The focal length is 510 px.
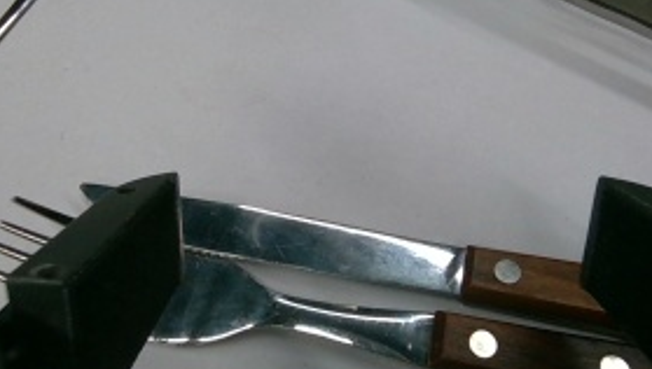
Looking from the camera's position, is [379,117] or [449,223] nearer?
[449,223]

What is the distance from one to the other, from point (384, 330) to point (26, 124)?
0.131 meters

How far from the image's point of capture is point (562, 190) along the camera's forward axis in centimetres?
13.9

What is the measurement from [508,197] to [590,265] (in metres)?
0.049

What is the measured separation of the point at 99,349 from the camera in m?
0.063

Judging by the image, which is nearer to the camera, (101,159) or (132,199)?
(132,199)

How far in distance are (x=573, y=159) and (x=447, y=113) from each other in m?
0.038

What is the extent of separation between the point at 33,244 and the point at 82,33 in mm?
87

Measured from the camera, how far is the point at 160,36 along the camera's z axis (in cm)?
18.4

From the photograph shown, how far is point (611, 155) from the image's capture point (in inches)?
5.66

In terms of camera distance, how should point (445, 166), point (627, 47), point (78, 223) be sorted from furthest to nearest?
point (627, 47) > point (445, 166) > point (78, 223)

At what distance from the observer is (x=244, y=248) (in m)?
0.132

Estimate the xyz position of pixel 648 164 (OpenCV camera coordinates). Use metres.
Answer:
(0.091, -0.006, 0.141)

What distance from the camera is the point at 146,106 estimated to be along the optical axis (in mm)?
166

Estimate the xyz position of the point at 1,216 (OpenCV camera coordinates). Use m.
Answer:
(-0.093, 0.009, 0.147)

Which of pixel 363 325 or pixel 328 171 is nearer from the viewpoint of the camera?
pixel 363 325

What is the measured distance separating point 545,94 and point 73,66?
160 mm

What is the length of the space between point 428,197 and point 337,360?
0.050 metres

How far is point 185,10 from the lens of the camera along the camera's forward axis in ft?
0.626

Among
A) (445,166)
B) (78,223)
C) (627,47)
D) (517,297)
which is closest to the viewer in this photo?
(78,223)

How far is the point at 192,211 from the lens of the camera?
0.455 feet

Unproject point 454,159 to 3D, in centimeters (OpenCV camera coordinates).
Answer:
(3.7, -0.7, 14.6)

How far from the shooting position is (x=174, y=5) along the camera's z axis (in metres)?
0.193
